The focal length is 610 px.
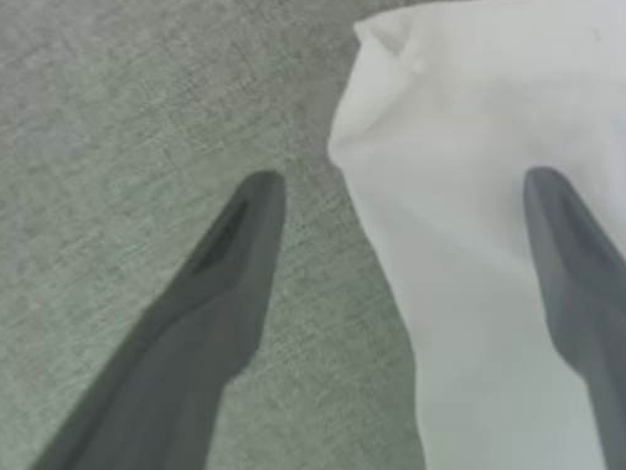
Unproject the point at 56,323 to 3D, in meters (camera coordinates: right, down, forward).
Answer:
(-0.054, 0.018, 0.147)

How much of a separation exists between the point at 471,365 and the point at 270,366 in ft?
0.142

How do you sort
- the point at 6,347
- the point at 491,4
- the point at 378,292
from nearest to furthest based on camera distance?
the point at 491,4, the point at 378,292, the point at 6,347

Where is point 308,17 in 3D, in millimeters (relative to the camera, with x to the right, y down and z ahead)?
(-1, -42, 115)

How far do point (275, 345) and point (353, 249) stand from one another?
0.091 feet

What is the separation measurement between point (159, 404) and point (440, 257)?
0.064 meters

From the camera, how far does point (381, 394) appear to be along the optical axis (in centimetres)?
13.8

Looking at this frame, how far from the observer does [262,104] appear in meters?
0.122

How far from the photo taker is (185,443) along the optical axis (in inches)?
3.11

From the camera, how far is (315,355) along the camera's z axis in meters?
0.138

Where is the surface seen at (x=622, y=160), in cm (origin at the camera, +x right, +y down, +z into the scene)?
(6.0, -1.4, 10.9)

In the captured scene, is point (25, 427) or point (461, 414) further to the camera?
point (25, 427)

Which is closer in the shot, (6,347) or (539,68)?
(539,68)

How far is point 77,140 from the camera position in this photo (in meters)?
0.132

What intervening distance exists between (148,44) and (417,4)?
0.176 ft

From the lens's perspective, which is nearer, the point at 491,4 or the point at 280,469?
the point at 491,4

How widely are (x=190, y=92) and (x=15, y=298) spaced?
61mm

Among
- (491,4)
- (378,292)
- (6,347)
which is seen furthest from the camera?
(6,347)

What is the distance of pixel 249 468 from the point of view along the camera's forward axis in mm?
150

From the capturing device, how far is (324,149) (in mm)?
122

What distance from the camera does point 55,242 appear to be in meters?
0.141

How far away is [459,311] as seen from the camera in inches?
4.90
